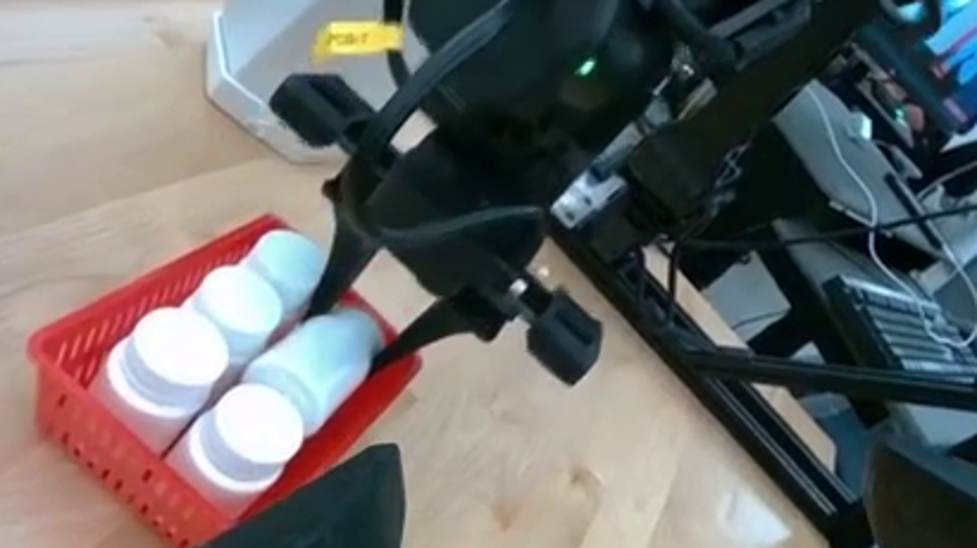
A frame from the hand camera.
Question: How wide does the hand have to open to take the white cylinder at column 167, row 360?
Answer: The white cylinder at column 167, row 360: about 1.9 inches.

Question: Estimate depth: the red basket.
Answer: Its depth is about 11.5 inches.

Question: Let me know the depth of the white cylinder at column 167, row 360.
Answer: About 11.6 inches from the camera.

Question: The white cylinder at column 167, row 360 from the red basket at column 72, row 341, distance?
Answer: It comes to 1.4 inches.

